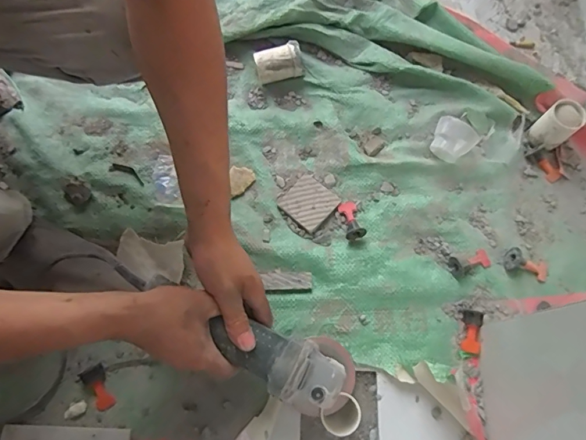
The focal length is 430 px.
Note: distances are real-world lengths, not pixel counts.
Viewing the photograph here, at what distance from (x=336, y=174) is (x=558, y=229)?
0.341m

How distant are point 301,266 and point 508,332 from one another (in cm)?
28.9

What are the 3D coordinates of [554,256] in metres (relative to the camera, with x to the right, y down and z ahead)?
(0.383, 0.053, 0.620)

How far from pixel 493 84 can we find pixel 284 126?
350mm

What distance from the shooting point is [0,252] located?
586 mm

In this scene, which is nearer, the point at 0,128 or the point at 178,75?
the point at 178,75

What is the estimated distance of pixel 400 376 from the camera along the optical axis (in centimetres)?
56.0

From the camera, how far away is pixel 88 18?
0.435 m

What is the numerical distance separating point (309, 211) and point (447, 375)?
287 mm

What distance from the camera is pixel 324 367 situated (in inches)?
20.05

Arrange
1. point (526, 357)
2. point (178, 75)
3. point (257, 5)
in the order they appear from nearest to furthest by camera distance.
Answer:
point (178, 75)
point (526, 357)
point (257, 5)

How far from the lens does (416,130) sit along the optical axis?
686 mm

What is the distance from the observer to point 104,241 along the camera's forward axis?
2.100 ft

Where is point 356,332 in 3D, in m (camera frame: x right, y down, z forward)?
(0.088, 0.155, 0.591)

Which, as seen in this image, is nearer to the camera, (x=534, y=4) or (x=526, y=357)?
(x=526, y=357)

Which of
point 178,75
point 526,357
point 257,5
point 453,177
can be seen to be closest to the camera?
point 178,75

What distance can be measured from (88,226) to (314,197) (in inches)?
13.42

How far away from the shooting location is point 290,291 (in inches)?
23.90

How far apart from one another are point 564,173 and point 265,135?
1.553ft

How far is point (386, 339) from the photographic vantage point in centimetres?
59.0

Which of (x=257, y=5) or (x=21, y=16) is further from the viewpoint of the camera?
(x=257, y=5)

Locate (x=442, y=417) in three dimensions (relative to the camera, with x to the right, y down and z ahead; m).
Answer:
(0.194, 0.255, 0.553)

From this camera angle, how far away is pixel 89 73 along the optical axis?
47.4 cm
